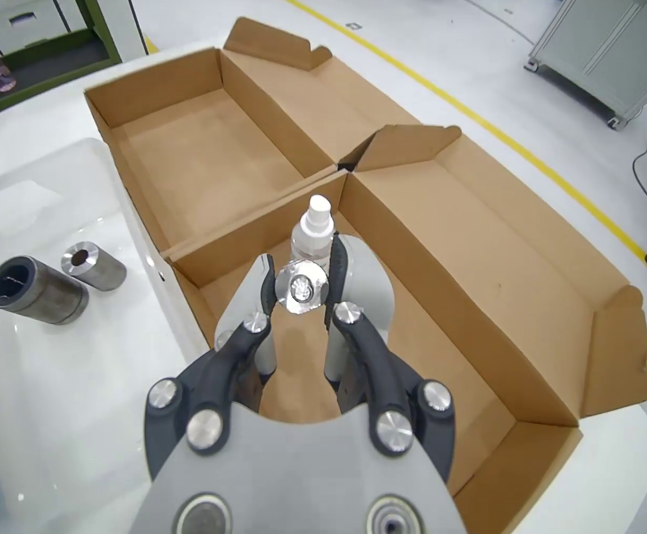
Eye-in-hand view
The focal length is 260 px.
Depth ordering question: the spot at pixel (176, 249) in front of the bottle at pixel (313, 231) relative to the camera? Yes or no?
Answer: No.
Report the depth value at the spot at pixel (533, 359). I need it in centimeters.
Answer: About 22.3 cm.
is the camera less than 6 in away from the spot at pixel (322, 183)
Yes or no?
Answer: No.
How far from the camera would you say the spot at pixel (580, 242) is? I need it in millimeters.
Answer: About 342 mm.
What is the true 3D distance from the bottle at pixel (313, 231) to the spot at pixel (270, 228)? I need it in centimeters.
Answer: About 10.3 cm.
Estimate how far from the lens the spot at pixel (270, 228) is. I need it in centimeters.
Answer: About 28.0 cm.
